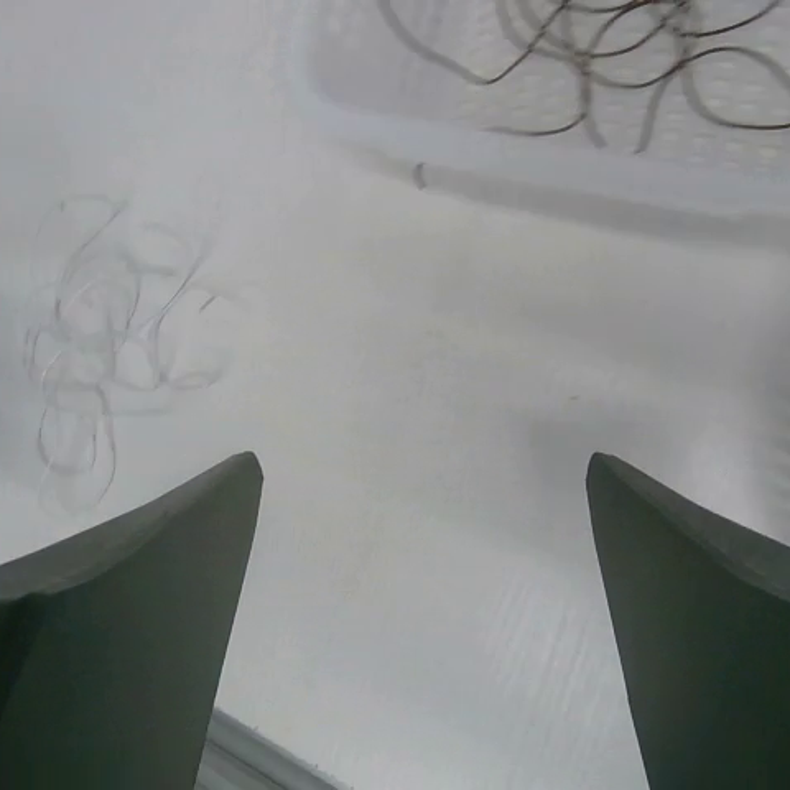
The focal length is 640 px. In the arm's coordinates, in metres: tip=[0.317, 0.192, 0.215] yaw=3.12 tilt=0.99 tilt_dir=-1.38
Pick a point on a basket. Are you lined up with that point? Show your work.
Basket: at (369, 91)
Going straight down, the gripper lands at: (545, 461)
Gap right in the picture ≈ -0.070 m
Gap up in the picture ≈ 0.179 m
Picture right, in the arm's axes = (cos(yaw), sin(yaw)) = (cos(3.12), sin(3.12)) = (-1.000, 0.022)
Picture up, in the arm's axes = (-sin(yaw), cos(yaw)) = (-0.022, -1.000)
Move = gap right * picture right + gap up * picture up = -0.070 * (-1.000, 0.022) + 0.179 * (-0.022, -1.000) = (0.066, -0.181) m
New position = tip + move = (0.317, 0.192) + (0.066, -0.181) = (0.383, 0.011) m
Length of the move = sqrt(0.066^2 + (-0.181)^2) = 0.193 m
Lined up (within 0.02 m)? 0.193 >= 0.02, so no
